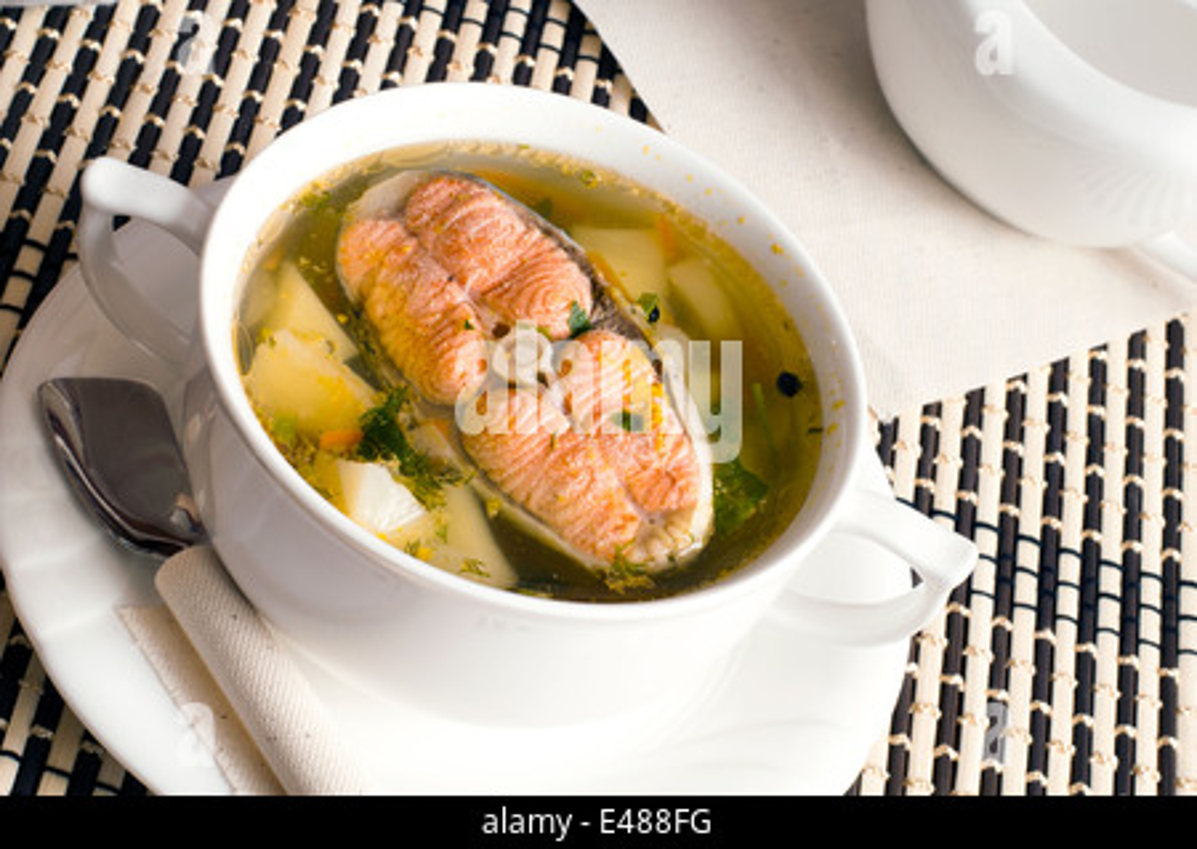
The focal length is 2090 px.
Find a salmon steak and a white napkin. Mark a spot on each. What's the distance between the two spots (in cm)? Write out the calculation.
Salmon steak: at (573, 411), depth ≈ 41.9 cm
White napkin: at (240, 685), depth ≈ 38.3 cm
Gap in the image plane ≈ 7.9 cm
Depth gap = 41.9 − 38.3 = 3.6 cm
Distance = √(gap in the image plane² + depth gap²) = √(7.9² + 3.6²) = 8.7 cm
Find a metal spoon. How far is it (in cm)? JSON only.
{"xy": [192, 576], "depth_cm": 39.2}
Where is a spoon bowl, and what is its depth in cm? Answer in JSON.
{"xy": [123, 461], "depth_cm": 41.0}
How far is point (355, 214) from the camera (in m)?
0.44
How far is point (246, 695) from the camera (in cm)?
38.2
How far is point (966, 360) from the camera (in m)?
0.53
